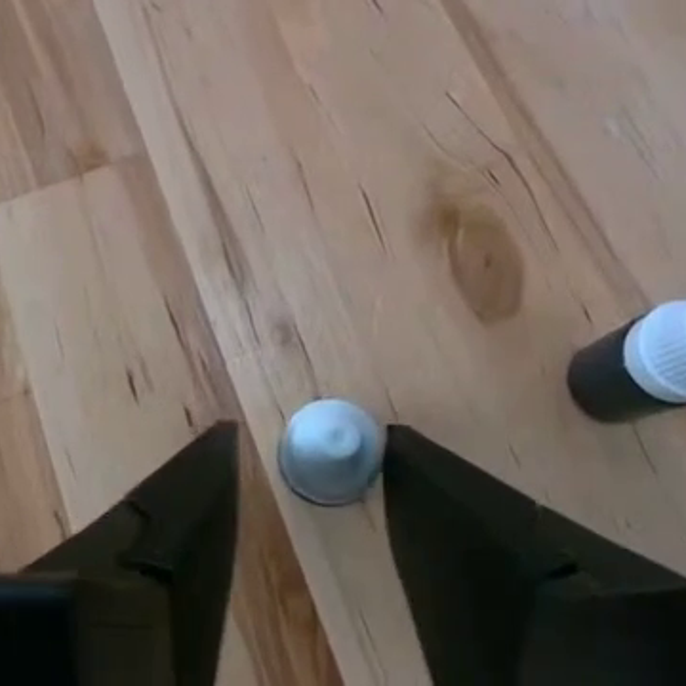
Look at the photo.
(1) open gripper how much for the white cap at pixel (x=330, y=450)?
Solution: 16 mm.
